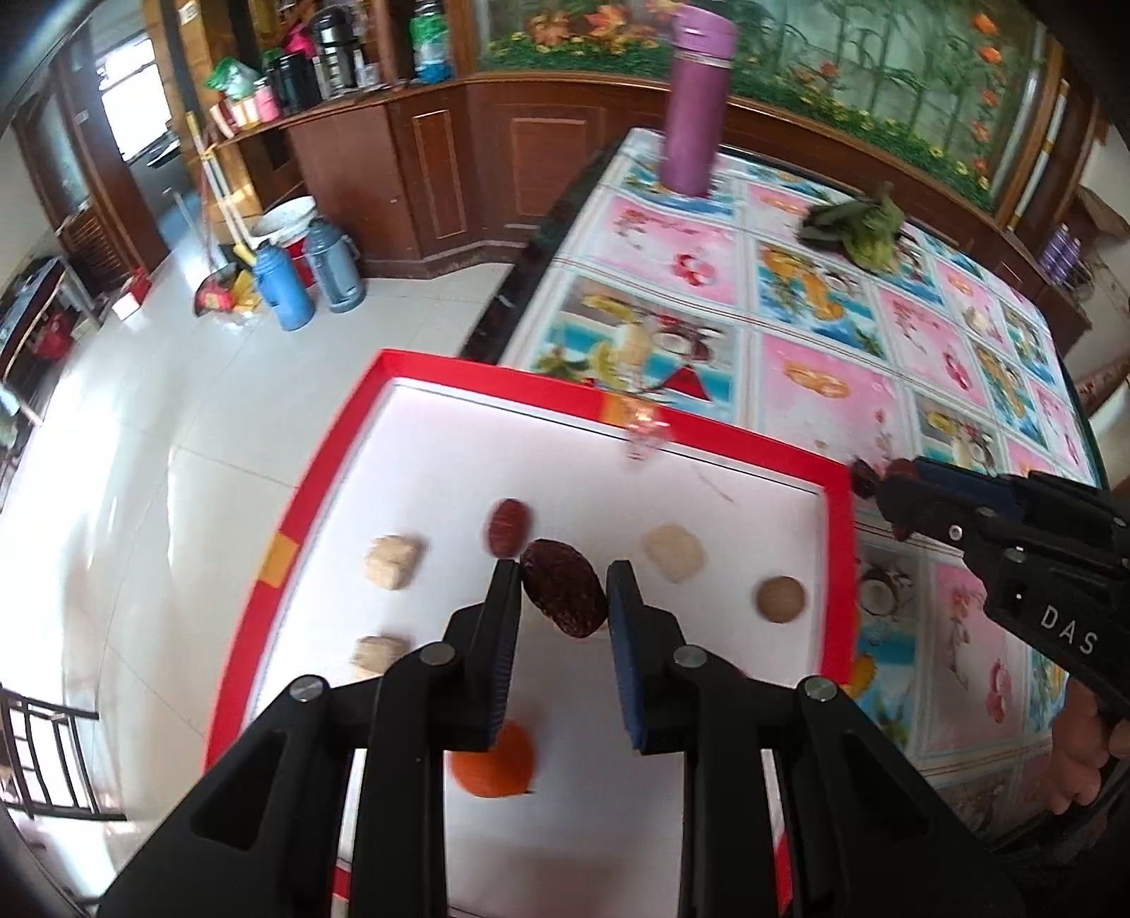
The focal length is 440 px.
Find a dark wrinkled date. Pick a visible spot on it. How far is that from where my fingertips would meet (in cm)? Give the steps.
Where the fingertips would meet: pixel (559, 578), depth ≈ 13.1 cm
Dark wrinkled date: pixel (563, 585), depth ≈ 11.2 cm
Ahead = object depth − fingertip depth = 11.2 − 13.1 = -1.9 cm
Right of the fingertips ≈ 0.1 cm
Down from the fingertips ≈ -0.3 cm
Distance = √(ahead² + right² + down²) = √((-1.9)² + 0.1² + (-0.3)²) = 1.9 cm
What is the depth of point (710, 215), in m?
0.373
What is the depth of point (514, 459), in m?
0.218
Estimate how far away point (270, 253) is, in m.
1.086
